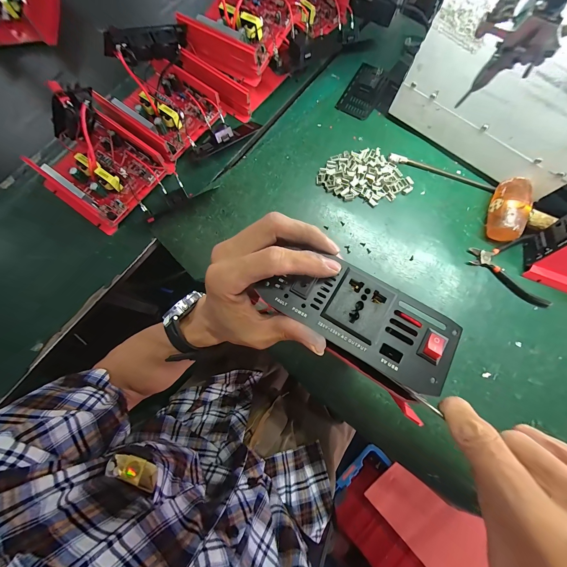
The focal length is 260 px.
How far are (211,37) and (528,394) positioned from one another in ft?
2.59

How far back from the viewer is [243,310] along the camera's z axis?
0.665ft

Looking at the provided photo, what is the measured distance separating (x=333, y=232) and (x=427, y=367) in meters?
0.32

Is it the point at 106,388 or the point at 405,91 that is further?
the point at 405,91

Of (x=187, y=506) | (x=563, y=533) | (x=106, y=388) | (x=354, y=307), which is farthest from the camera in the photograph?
(x=106, y=388)

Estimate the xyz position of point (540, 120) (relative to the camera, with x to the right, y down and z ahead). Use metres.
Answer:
(0.378, -0.240, 0.385)

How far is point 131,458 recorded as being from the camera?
257mm

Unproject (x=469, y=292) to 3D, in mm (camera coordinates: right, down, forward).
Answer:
(321, 16, 451)

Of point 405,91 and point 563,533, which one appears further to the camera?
point 405,91

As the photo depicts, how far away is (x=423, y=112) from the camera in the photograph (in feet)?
1.55

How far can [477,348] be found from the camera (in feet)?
1.41

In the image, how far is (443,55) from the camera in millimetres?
395

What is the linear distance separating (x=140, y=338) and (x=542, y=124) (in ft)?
2.13

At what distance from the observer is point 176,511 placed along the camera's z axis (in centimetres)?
24.2

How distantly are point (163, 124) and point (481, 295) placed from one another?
62.6 centimetres

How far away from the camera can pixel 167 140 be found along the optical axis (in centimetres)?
47.1

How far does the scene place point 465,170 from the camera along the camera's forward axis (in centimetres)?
50.5

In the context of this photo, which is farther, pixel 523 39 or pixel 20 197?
pixel 20 197

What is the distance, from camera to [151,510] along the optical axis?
225mm

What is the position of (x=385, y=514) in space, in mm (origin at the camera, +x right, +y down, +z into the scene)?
(288, 649, 736)

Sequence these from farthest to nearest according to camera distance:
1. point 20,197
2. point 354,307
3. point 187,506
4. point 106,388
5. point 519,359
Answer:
1. point 20,197
2. point 519,359
3. point 106,388
4. point 187,506
5. point 354,307

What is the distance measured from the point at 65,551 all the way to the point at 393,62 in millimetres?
844

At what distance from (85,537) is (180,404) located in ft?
0.92
